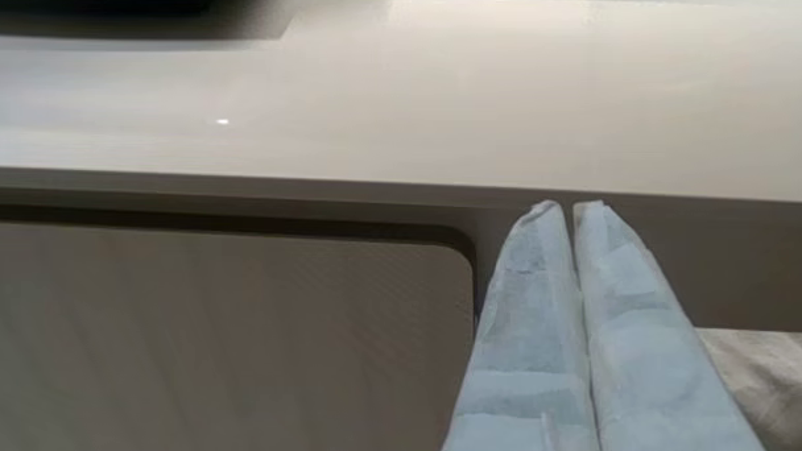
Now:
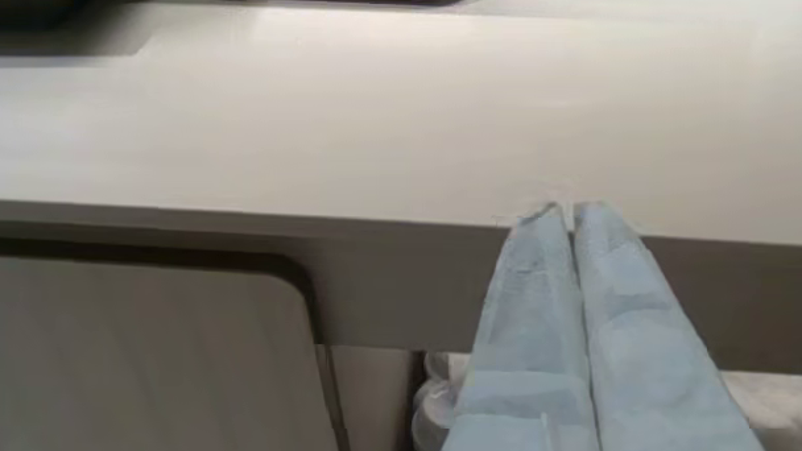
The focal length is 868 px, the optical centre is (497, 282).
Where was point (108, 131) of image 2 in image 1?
[273, 109]
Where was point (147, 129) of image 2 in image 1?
[310, 108]
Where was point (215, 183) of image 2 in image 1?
[391, 157]
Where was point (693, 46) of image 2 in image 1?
out of view
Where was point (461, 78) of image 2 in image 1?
[601, 59]
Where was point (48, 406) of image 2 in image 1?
[193, 381]
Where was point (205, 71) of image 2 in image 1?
[351, 53]
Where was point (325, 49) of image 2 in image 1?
[462, 32]
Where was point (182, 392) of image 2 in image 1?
[332, 364]
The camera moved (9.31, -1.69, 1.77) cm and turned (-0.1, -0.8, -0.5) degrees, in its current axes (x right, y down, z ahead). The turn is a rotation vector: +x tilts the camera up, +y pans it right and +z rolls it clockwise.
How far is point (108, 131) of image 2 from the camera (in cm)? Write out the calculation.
Match in image 1: (273, 109)
Lens distortion: small
Without the rotation = (273, 109) rotated by (0.1, 0.8, 0.5) degrees = (287, 106)
Parallax in x = 287 - 108 = 179 px
Pixels from centre = 287 - 497 = -210 px
Depth = (focal length * move right - pixels from centre * move ahead) / parallax = (868 * 9.31 - (-210) * 1.77) / 179 = (8081.08 - (-371.7)) / 179 = 8452.78 / 179 = 47.2 cm
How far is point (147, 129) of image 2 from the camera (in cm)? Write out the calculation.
Match in image 1: (310, 108)
Lens distortion: small
Without the rotation = (310, 108) rotated by (0.1, 0.8, 0.5) degrees = (324, 105)
Parallax in x = 324 - 147 = 177 px
Pixels from centre = 324 - 497 = -173 px
Depth = (focal length * move right - pixels from centre * move ahead) / parallax = (868 * 9.31 - (-173) * 1.77) / 177 = (8081.08 - (-306.21)) / 177 = 8387.29 / 177 = 47.4 cm
